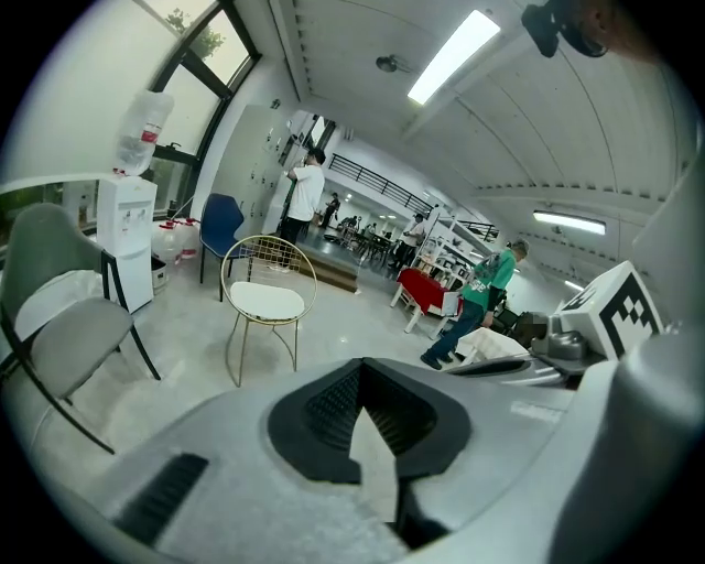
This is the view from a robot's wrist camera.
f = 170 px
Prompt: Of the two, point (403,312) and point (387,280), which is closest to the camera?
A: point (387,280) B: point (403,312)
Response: B

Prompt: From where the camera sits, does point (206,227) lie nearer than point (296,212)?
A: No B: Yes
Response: B

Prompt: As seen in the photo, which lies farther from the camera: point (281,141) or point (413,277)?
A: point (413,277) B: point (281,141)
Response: A

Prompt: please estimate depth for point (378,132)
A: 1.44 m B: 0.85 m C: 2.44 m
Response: C

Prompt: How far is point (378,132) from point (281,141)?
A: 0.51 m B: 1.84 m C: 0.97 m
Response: B

